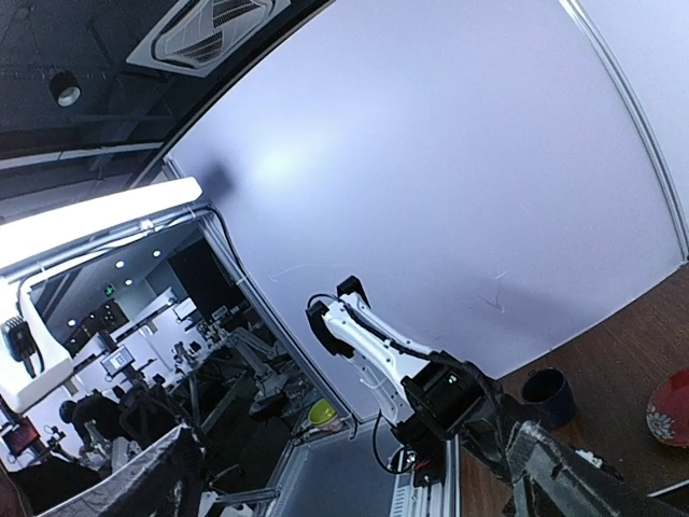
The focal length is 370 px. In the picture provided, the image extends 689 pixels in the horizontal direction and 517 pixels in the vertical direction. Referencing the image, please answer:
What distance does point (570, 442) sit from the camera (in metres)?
0.497

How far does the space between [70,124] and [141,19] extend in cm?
88.3

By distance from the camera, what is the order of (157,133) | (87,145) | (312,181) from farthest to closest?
(157,133)
(87,145)
(312,181)

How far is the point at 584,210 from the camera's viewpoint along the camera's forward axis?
2.245 ft

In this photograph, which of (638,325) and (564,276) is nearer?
(638,325)

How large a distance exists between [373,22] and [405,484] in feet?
3.223

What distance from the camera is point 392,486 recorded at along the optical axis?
0.681 m

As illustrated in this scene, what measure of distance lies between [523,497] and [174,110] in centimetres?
290.2

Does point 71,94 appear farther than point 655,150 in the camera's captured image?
Yes

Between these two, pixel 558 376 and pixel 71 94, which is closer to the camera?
pixel 558 376

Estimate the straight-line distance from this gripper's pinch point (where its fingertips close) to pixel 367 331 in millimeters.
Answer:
379

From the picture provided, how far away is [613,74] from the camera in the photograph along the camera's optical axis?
570mm

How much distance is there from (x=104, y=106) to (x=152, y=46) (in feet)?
2.881

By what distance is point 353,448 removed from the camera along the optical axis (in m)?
0.902

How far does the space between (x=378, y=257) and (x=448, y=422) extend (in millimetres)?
501

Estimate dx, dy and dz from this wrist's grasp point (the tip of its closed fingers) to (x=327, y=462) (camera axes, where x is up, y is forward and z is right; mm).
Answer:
(-519, 816, -63)

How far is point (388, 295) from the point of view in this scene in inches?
33.20

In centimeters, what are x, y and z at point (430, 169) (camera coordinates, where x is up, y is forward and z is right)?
(18.1, 73.9, 16.8)

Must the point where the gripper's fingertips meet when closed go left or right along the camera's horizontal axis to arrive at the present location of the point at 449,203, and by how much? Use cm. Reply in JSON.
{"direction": "right", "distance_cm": 20.9}

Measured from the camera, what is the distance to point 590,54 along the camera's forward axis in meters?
0.580

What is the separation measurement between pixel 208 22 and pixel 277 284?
1334 mm

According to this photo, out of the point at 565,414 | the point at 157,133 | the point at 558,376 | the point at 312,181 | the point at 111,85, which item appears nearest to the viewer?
the point at 565,414

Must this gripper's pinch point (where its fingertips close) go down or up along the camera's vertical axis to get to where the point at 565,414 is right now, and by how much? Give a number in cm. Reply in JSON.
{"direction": "down", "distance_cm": 22.3}

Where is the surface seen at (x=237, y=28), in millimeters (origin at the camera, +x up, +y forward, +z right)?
(1100, 1475, -543)

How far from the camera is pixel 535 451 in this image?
77 millimetres

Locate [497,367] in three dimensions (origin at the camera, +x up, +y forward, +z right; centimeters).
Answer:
(-27.6, 82.8, 36.7)

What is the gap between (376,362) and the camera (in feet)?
1.464
